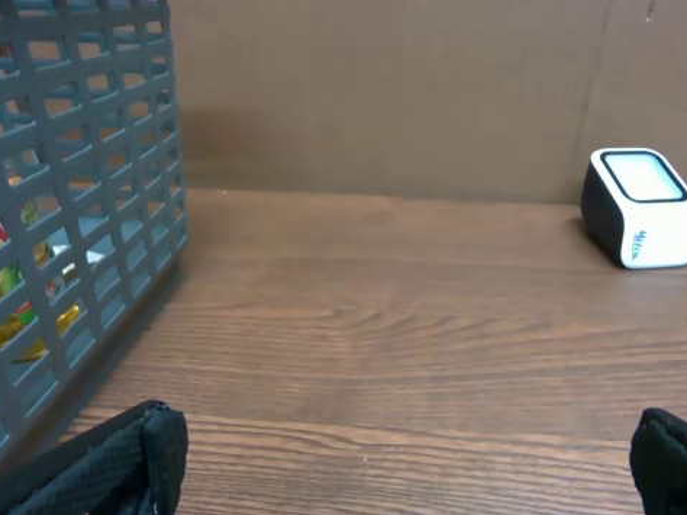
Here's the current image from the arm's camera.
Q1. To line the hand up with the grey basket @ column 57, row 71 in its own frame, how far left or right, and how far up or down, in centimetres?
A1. You'd move 17.5 centimetres left and 5.5 centimetres up.

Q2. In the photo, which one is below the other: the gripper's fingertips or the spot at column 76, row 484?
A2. The spot at column 76, row 484 appears below the gripper's fingertips in the photo.

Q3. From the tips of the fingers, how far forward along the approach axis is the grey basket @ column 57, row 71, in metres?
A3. 0.182 metres ahead.

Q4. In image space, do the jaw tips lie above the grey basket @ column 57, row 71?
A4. No.

